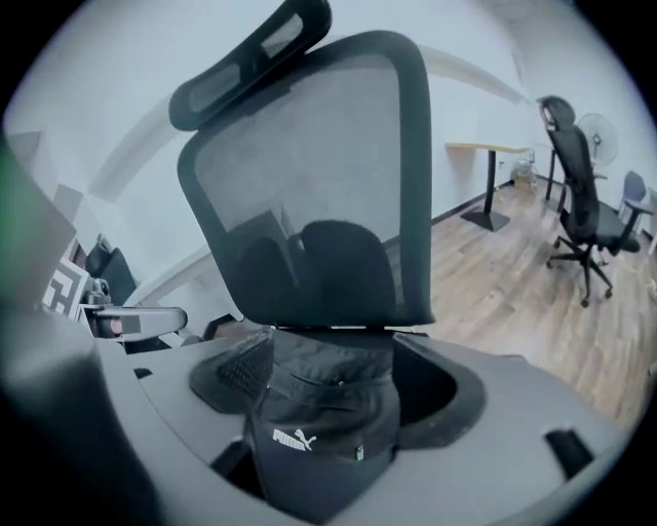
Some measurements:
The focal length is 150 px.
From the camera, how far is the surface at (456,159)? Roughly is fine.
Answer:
41 inches
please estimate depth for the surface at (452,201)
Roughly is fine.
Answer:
50 inches
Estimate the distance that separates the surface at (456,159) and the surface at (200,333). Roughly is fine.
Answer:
115 inches
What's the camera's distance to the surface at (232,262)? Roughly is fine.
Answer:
12 inches
